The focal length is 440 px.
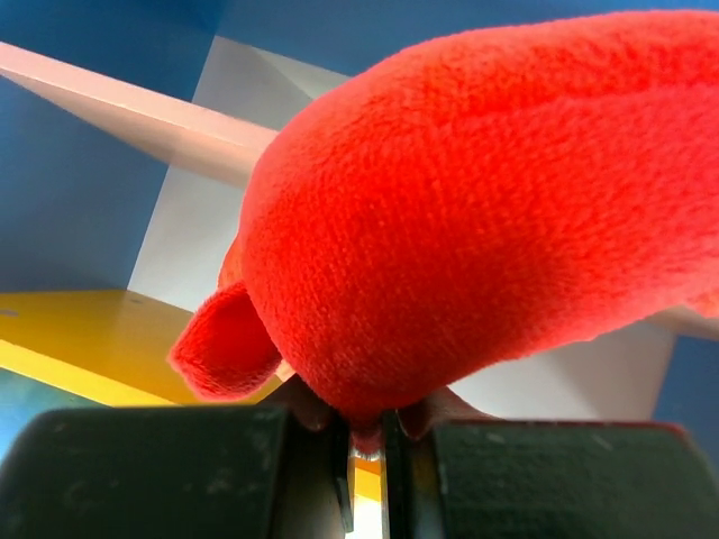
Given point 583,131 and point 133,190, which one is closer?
point 583,131

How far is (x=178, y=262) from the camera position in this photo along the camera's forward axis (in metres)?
0.452

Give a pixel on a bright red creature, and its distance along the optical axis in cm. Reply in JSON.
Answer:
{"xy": [483, 203], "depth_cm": 6.2}

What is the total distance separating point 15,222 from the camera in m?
0.265

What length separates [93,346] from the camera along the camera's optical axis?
238 mm

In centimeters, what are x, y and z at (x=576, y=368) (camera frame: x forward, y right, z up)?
(42.7, 20.7, -9.7)

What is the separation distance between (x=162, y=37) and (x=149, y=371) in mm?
266

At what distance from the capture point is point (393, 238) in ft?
0.215

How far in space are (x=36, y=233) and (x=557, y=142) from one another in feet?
1.082

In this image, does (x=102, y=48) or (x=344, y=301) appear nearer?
(x=344, y=301)

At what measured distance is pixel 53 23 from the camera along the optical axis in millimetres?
246

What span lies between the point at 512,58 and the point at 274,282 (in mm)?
49

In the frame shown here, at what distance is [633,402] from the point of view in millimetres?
400

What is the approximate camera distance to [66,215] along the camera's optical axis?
1.002 ft

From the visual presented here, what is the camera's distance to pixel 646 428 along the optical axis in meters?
0.033

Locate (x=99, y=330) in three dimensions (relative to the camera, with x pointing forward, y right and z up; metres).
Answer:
(0.267, -0.163, -0.037)

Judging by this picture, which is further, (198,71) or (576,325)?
(198,71)

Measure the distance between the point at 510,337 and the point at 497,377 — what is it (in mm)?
421
